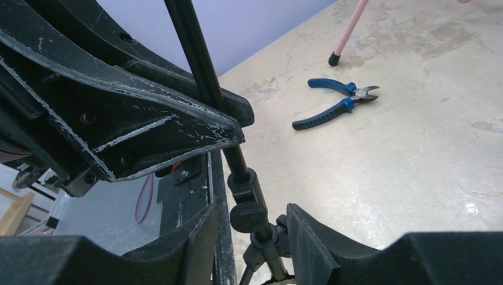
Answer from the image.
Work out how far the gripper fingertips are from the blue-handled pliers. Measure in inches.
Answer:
13.8 inches
